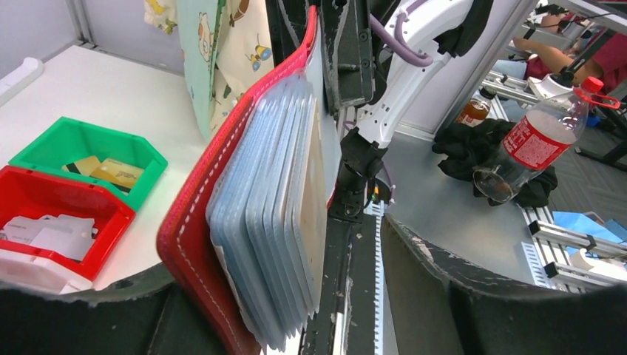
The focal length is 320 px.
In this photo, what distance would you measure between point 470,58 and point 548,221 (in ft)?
1.49

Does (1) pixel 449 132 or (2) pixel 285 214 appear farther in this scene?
(1) pixel 449 132

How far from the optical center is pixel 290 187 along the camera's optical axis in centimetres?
8.2

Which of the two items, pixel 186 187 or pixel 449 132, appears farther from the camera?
pixel 449 132

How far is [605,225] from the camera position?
1970 mm

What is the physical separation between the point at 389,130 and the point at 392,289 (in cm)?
47.9

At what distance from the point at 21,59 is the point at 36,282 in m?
0.57

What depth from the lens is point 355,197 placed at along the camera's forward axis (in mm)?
672

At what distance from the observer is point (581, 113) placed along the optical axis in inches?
23.76

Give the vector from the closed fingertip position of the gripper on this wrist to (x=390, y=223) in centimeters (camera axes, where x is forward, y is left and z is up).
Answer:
(-2.2, -3.0, 0.1)

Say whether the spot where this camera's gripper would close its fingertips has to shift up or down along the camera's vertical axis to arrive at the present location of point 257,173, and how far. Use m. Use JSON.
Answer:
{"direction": "up", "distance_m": 0.020}

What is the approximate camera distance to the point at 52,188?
0.48 m

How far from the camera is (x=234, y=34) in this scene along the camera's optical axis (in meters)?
0.48

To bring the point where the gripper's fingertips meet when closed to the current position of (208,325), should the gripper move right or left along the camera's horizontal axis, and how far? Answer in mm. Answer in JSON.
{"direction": "left", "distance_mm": 28}

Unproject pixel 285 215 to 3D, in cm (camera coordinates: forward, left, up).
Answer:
(7.7, 0.8, -0.9)

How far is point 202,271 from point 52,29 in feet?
3.28

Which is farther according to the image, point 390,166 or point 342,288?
point 390,166

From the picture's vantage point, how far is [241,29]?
464mm

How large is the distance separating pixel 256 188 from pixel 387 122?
0.51 m

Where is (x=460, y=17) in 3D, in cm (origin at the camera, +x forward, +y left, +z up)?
(44.8, -20.0, 22.7)

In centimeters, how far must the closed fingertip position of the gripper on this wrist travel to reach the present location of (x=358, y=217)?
51.3

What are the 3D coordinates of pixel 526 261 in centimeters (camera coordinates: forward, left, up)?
(69.5, -45.5, -18.2)

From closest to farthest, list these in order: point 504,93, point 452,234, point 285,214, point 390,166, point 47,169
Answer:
point 285,214 < point 47,169 < point 452,234 < point 390,166 < point 504,93

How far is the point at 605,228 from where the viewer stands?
1.91 metres

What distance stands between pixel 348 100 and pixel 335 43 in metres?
0.05

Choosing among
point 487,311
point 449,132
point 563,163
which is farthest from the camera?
point 563,163

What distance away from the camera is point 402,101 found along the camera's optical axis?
547 mm
